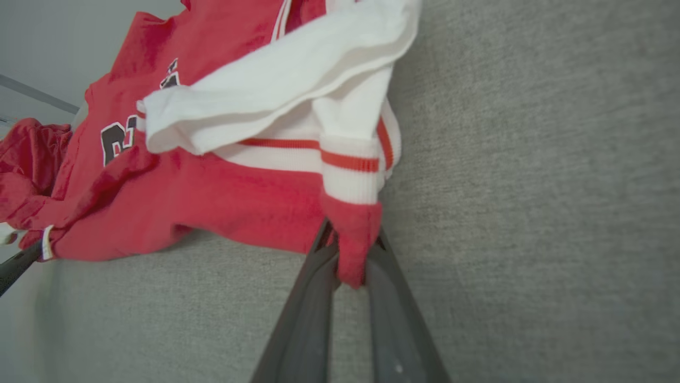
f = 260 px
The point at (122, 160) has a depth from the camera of 17.7 centimeters.
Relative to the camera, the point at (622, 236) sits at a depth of 6.6 centimeters.
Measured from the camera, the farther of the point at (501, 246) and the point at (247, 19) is the point at (247, 19).
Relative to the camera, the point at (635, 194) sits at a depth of 6.6 centimeters.
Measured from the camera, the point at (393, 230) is 9.6 centimeters away.
